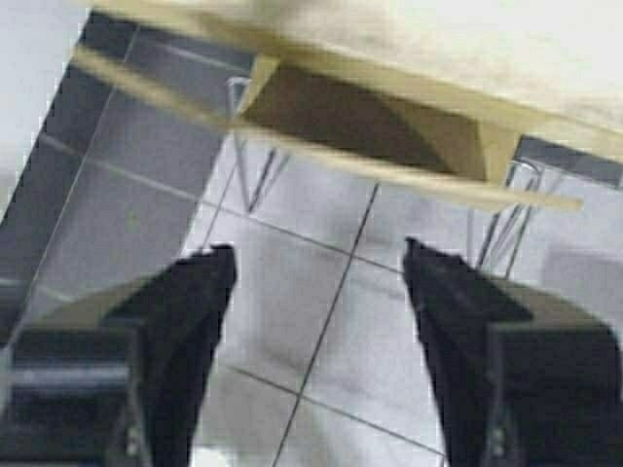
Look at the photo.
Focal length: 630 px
How far into the scene is the spot at (297, 426), counting from the camera in inches? Number only. 46.0
How far from the camera would you say the spot at (177, 179) is in inches? Number only. 49.7
I want to know how far the spot at (503, 270) is from the spot at (177, 179). Measure in inches. Number only. 26.2
Camera distance of the spot at (503, 270) in inches? Number only. 46.3
Guess how far the spot at (26, 187) is from the lens. Measure in inches. Number only. 46.4
What's the 3D distance the spot at (130, 106) to the spot at (104, 215) in inches? Number only. 9.2
How far does the camera sit from the spot at (104, 215) in inches? Number only. 49.8
Say the depth of the spot at (130, 106). Measure in inches. Number only. 51.0
